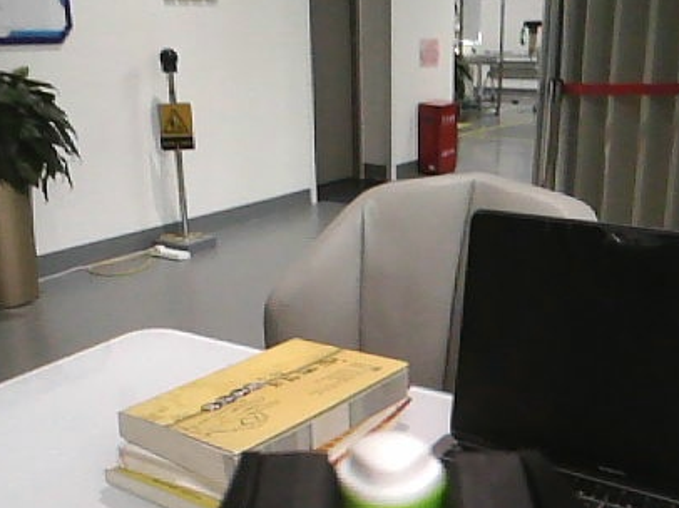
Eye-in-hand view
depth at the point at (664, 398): 63 centimeters
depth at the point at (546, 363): 68 centimeters
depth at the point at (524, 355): 69 centimeters
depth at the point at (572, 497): 10 centimeters
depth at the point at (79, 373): 92 centimeters
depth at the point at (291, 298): 112 centimeters
